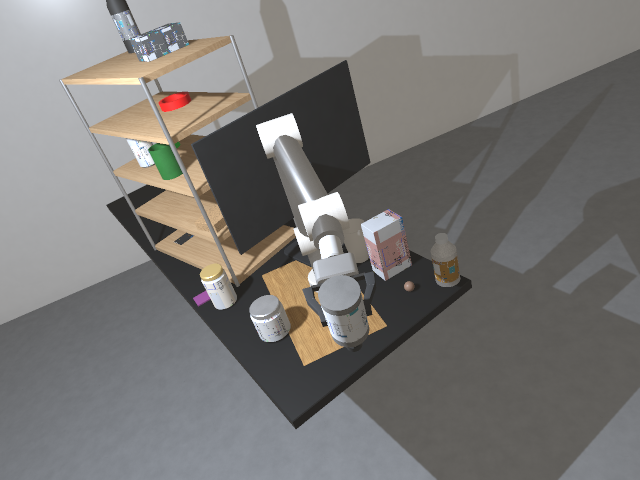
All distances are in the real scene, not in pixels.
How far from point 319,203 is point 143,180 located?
77.7cm

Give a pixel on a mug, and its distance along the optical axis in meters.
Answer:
[165, 161], 1.412 meters

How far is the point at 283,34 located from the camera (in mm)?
3225

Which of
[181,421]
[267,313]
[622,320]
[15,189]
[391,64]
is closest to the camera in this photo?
[267,313]

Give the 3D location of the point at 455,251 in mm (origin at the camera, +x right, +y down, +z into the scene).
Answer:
(333, 28, 1201)

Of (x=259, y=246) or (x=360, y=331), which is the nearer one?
(x=360, y=331)

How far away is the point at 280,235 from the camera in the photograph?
1639mm

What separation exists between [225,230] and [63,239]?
237.7 centimetres

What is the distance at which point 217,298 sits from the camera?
1387mm

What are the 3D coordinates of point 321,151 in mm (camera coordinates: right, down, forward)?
(4, -264, 1455)

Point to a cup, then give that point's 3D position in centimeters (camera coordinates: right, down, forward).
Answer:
(356, 240), at (10.2, 0.1, 137.1)

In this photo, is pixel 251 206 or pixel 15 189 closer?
pixel 251 206

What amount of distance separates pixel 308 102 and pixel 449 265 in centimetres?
59.6

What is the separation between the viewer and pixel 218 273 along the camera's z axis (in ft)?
4.455

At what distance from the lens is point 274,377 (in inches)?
45.40

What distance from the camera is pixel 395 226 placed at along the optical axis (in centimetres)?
126.9

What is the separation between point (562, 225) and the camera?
268.9cm

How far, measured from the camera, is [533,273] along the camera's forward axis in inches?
96.45

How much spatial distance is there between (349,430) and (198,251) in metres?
0.967
